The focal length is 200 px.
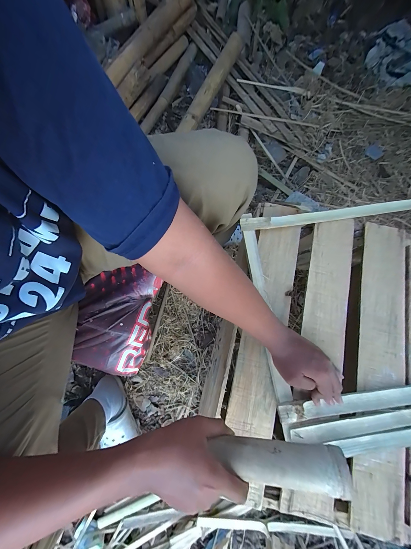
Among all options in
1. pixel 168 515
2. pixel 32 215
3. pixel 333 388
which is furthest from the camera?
pixel 168 515

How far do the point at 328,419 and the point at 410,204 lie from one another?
51.3cm

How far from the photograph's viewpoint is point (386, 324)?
16.60 inches

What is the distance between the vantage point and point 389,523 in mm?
338

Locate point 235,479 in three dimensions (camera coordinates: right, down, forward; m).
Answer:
(0.036, 0.253, 0.243)

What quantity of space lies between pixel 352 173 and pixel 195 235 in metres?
0.985

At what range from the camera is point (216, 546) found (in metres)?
0.570

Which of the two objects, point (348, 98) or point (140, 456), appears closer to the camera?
point (140, 456)

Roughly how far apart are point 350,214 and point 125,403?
0.827 meters

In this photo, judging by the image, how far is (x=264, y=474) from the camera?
9.51 inches

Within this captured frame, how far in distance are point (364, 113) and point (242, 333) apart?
4.090ft

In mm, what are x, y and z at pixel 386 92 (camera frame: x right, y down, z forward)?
(878, -883, 994)

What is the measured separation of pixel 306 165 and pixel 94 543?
149.8 centimetres

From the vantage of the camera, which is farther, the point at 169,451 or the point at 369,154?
the point at 369,154

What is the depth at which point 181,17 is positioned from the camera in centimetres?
86.5

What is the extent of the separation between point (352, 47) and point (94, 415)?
2.007 m

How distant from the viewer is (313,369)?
0.335 m

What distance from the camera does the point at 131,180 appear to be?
177 mm

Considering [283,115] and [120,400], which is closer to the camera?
[120,400]

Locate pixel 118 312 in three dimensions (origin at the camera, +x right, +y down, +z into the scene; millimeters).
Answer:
(-214, 94, 485)

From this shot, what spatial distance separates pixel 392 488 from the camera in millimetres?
351

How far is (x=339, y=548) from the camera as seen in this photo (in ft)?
1.930

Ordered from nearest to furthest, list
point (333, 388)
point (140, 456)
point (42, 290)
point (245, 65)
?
1. point (140, 456)
2. point (42, 290)
3. point (333, 388)
4. point (245, 65)
